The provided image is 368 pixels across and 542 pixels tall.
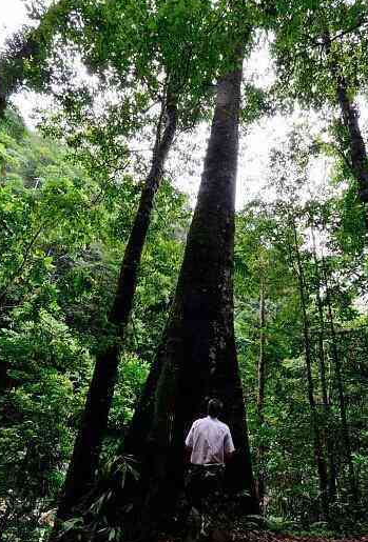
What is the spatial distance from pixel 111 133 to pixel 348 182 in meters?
7.25

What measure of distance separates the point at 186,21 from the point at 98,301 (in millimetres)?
4905

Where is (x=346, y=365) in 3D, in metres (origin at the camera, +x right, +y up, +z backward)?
(4.04, -2.36, -8.98)

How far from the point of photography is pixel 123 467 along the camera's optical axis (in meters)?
4.15

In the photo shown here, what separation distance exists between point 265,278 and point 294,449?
462cm

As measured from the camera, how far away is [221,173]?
659 cm

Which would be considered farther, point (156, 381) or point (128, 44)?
point (156, 381)

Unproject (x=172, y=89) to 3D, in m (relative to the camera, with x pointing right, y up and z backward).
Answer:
(-0.13, 2.06, -4.17)

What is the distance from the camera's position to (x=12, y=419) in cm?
1189

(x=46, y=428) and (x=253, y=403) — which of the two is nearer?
(x=46, y=428)

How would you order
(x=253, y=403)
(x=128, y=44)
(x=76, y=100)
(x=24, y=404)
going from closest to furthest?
(x=128, y=44) → (x=76, y=100) → (x=24, y=404) → (x=253, y=403)

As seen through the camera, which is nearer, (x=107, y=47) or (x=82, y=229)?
(x=107, y=47)

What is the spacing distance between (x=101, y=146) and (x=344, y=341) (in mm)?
7003

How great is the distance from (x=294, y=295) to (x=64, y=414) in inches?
259

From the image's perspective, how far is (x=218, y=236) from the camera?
19.3 ft

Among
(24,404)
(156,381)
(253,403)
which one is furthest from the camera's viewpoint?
(253,403)

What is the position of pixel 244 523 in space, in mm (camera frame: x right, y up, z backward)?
(653, -2744, -3906)

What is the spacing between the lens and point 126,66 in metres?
4.05

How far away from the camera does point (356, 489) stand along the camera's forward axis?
6.86m

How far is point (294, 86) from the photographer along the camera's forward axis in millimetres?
8799

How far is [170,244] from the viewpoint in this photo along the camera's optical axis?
29.8ft

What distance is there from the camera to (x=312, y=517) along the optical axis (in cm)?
806

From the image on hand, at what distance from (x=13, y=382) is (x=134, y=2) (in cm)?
1885
